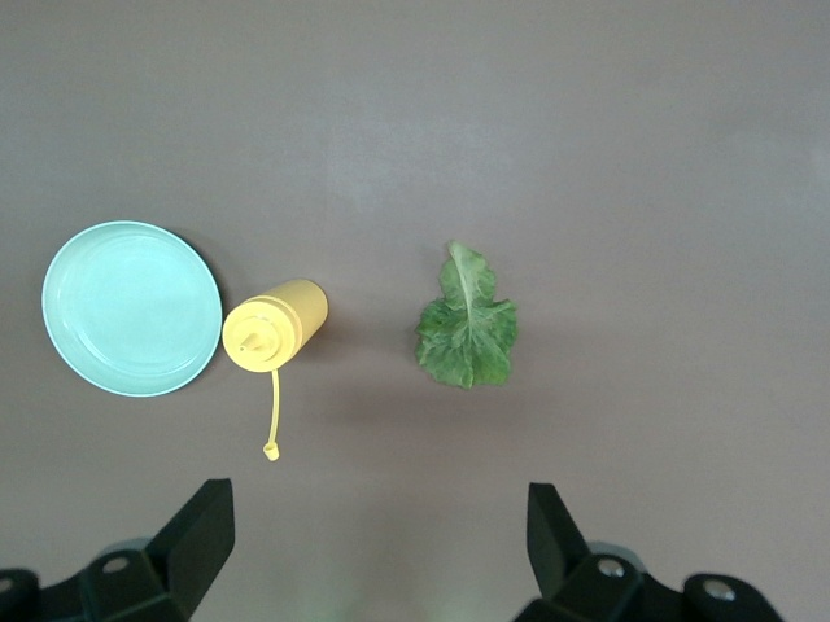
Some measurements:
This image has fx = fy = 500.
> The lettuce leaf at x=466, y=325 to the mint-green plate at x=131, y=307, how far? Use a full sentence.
The direct distance between the lettuce leaf at x=466, y=325 and the mint-green plate at x=131, y=307 works out to 38.2 centimeters.
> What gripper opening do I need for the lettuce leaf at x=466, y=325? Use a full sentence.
From the image, the width of the lettuce leaf at x=466, y=325 is estimated at 10.7 centimeters.
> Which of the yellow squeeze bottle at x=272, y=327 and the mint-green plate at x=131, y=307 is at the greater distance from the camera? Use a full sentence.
Comparing the mint-green plate at x=131, y=307 and the yellow squeeze bottle at x=272, y=327, the more distant object is the mint-green plate.
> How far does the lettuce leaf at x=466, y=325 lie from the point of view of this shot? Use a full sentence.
The lettuce leaf at x=466, y=325 has a depth from the camera of 56.6 centimeters.
